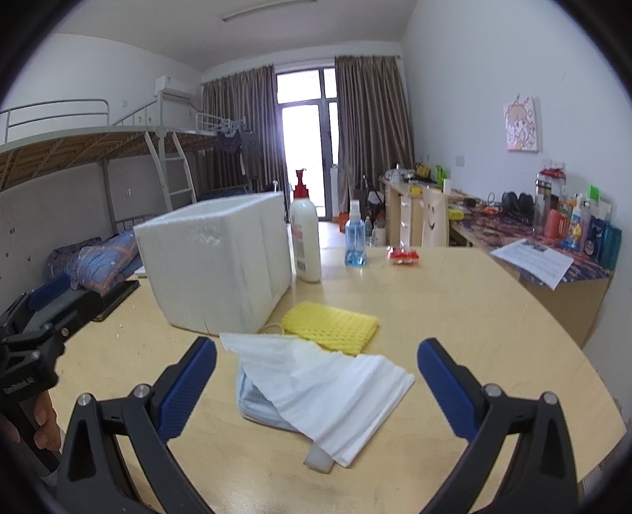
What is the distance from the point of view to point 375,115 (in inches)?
116.40

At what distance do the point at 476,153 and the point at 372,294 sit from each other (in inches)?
67.33

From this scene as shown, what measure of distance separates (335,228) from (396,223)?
1154 mm

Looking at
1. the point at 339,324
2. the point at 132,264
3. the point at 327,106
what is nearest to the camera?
the point at 339,324

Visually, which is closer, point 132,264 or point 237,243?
point 237,243

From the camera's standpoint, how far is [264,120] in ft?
10.43

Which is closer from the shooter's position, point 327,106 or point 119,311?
point 119,311

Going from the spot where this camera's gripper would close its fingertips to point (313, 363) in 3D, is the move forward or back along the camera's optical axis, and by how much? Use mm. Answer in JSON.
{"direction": "forward", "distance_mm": 106}

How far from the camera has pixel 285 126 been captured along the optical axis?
3.35 m

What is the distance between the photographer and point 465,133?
1.44 metres

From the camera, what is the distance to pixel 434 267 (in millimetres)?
455

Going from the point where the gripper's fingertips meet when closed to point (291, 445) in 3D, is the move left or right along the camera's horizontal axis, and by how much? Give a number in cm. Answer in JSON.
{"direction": "left", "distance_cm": 2.2}

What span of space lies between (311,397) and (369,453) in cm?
7.0

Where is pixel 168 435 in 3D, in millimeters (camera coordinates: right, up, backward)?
(-50, -56, -56)

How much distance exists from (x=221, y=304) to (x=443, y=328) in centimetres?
28.5

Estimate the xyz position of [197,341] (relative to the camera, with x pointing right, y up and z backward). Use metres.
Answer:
(-0.054, -0.033, -0.098)

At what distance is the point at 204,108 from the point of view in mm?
3136

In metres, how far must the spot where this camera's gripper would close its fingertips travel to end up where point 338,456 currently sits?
0.11

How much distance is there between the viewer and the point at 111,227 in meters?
1.90

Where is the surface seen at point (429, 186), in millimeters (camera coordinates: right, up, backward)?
(1045, 775, -1983)

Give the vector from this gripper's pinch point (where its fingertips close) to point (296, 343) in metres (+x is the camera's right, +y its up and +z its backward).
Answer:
(-0.025, -0.049, -0.144)

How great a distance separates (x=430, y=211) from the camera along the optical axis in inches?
38.03

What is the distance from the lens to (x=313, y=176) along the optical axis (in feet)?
11.99

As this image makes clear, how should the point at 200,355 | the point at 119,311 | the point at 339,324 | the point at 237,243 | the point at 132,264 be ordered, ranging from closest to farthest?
the point at 200,355 → the point at 237,243 → the point at 339,324 → the point at 119,311 → the point at 132,264

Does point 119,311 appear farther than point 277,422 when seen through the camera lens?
Yes

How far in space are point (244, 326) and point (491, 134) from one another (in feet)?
5.72

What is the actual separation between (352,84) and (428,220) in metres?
3.07
